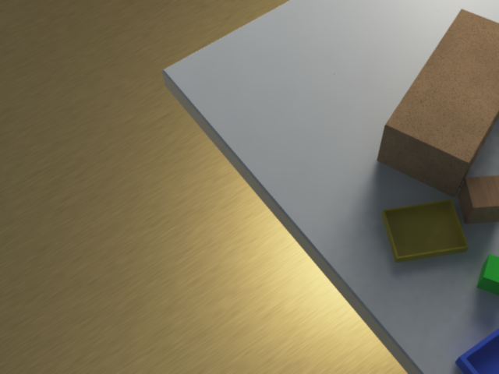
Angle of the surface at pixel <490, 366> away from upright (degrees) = 90
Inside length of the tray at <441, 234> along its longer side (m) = 0.062
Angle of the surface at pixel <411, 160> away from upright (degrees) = 0
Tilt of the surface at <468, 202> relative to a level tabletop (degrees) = 88
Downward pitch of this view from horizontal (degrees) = 59
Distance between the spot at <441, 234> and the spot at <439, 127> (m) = 0.098
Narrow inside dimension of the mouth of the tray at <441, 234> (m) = 0.047
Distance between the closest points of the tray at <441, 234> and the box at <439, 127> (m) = 0.008
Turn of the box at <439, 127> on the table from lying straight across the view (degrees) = 57
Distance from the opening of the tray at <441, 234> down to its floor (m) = 0.008
